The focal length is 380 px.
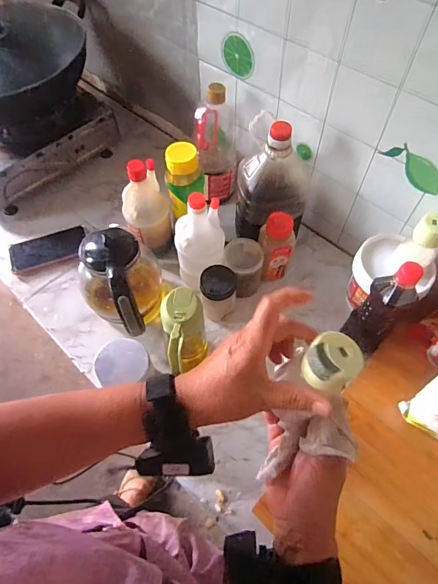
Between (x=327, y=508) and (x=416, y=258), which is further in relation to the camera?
(x=416, y=258)

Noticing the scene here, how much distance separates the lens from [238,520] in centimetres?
56.4

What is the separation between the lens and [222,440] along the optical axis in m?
0.63

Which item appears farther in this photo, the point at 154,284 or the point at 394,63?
the point at 154,284

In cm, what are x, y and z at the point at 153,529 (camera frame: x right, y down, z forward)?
(-7.2, 26.0, 41.5)

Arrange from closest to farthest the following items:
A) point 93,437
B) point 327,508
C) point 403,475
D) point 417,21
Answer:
point 93,437 < point 327,508 < point 417,21 < point 403,475

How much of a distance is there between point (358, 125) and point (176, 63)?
1.478ft

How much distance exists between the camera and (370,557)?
53.5 cm

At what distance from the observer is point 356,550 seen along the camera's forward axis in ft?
1.77

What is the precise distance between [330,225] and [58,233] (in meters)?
0.60

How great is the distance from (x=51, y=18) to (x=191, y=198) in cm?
71.7

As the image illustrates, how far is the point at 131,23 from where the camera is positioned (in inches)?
34.48

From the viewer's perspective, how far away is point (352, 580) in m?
0.53

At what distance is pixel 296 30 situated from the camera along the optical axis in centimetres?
58.7

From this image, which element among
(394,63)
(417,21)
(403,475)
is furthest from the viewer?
(403,475)

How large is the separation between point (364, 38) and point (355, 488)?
65.1 cm

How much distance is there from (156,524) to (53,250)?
607 mm

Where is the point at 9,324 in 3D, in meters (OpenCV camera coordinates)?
(-0.868, 0.136, 1.570)

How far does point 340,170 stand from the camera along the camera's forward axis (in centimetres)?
70.7

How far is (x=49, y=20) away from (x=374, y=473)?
3.989 feet

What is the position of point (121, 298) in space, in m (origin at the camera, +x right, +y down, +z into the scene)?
(-0.156, 0.010, 0.609)

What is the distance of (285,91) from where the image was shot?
0.68 m

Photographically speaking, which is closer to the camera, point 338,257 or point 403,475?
point 403,475
